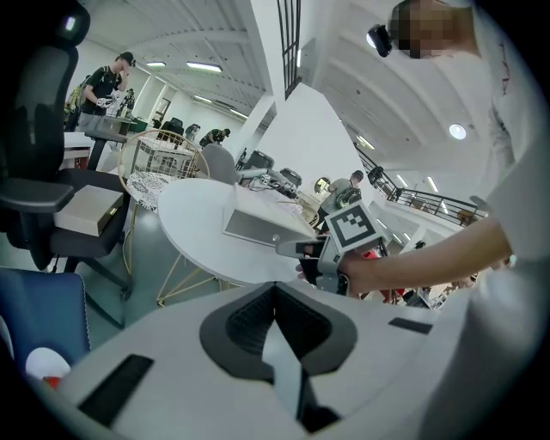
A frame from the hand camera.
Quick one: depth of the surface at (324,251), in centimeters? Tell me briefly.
The estimated depth of the surface at (324,251) from the camera is 18.6 centimeters.
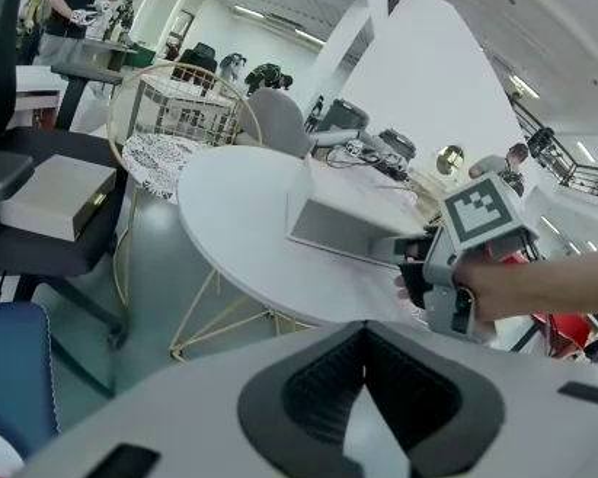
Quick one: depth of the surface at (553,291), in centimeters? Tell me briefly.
The estimated depth of the surface at (553,291) from the camera is 10.1 centimeters.
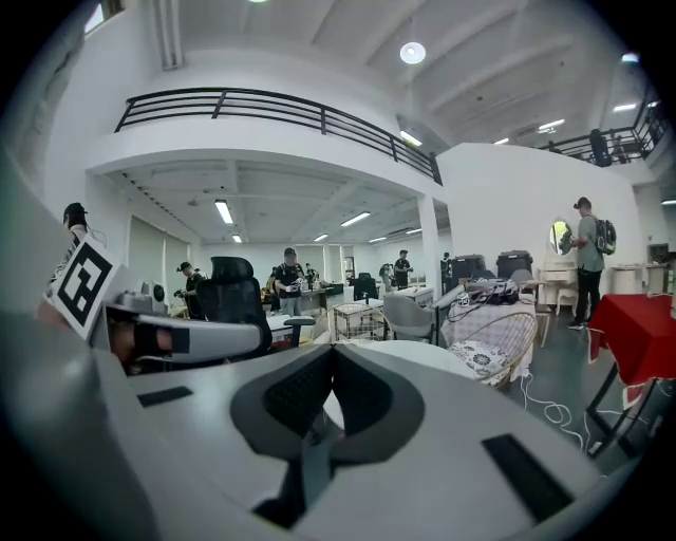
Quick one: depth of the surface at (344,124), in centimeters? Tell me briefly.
The estimated depth of the surface at (344,124) from the camera is 221.5 centimeters.
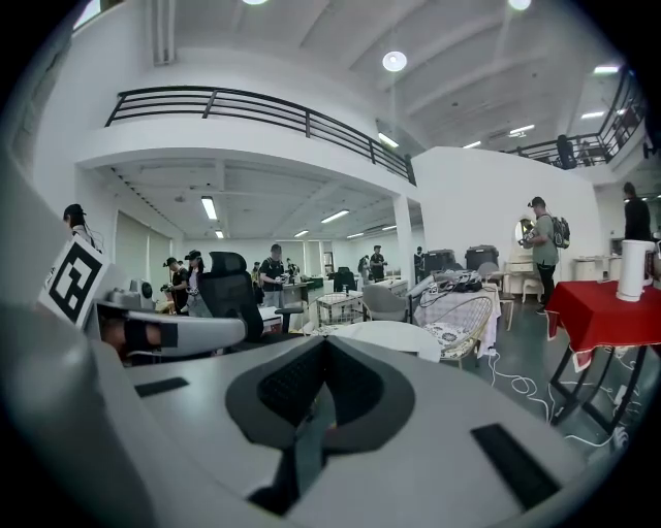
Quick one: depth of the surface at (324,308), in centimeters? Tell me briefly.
The estimated depth of the surface at (324,308) from the camera is 213.6 centimeters.
